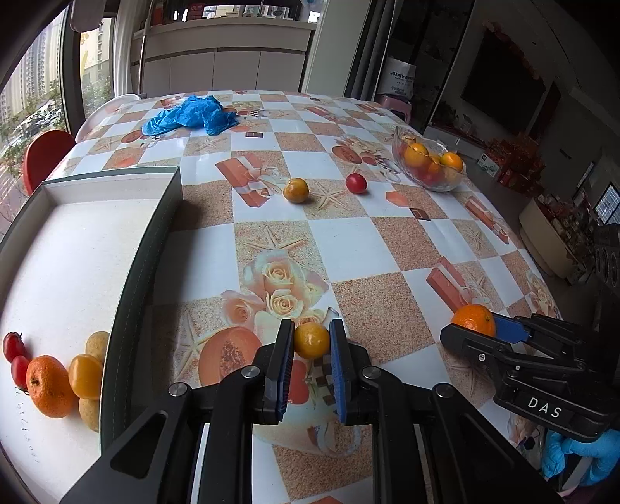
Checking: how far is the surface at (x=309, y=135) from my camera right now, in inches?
13.0

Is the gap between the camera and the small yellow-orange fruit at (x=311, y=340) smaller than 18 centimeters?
Yep

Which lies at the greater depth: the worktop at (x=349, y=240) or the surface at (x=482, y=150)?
surface at (x=482, y=150)

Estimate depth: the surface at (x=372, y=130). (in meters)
0.417

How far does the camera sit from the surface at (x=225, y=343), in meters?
0.130

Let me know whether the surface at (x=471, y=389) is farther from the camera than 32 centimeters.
Nope

